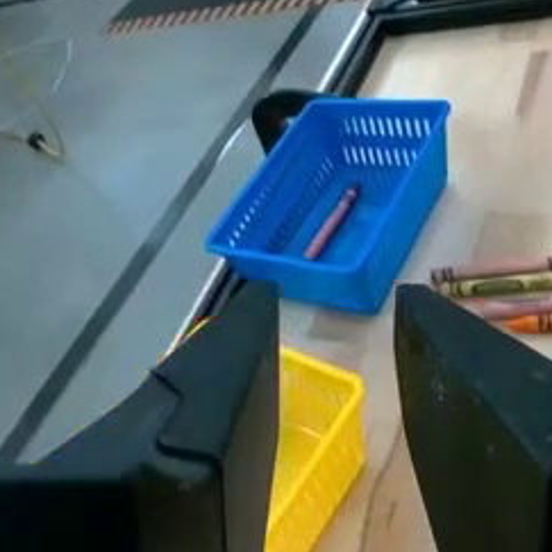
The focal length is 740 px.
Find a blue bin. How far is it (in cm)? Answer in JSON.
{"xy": [369, 144], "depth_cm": 53.6}
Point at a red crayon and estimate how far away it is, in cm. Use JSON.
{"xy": [353, 189], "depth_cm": 52.6}
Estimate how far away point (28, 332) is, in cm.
193.9
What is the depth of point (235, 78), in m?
2.575
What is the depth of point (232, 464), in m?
0.062
